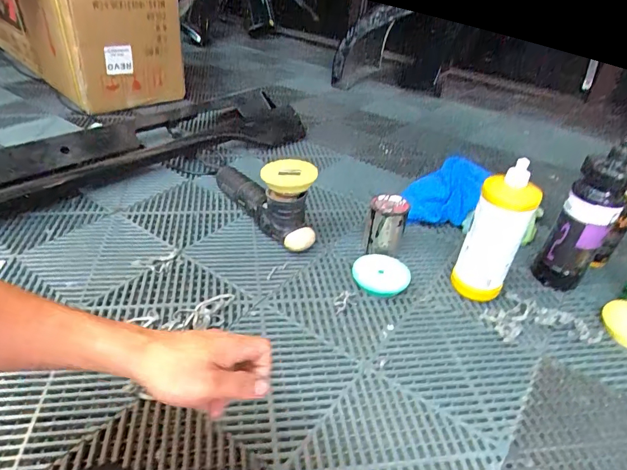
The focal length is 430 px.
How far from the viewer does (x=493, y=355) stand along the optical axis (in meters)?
0.652

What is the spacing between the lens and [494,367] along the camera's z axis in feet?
2.078

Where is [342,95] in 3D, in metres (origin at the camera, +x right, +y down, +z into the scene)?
(0.124, -0.612, 1.904)

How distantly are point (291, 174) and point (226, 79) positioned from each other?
1549mm

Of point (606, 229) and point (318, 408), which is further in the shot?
point (606, 229)

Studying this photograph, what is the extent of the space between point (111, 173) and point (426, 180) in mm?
756

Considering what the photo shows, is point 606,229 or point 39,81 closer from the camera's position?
point 606,229

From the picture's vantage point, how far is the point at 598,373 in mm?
648

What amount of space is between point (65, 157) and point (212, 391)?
2.726 ft

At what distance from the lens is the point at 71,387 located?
0.540 meters

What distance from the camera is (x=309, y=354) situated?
0.622 meters

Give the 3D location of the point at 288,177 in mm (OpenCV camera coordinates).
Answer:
(-45, -101, 761)

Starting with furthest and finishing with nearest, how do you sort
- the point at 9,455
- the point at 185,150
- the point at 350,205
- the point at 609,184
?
the point at 185,150, the point at 350,205, the point at 609,184, the point at 9,455

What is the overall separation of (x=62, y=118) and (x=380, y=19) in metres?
1.064

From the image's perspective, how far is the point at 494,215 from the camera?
0.674 m

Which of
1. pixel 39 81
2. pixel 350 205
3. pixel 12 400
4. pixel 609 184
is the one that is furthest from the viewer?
pixel 39 81

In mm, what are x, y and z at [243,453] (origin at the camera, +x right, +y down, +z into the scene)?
(-81, 253, 495)

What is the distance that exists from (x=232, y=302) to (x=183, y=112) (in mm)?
895

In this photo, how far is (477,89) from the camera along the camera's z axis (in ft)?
7.674

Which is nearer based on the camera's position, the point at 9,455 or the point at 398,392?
the point at 9,455

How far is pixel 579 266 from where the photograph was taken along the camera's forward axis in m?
0.758

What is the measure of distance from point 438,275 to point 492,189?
0.206 metres

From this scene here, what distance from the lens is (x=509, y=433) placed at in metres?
0.550
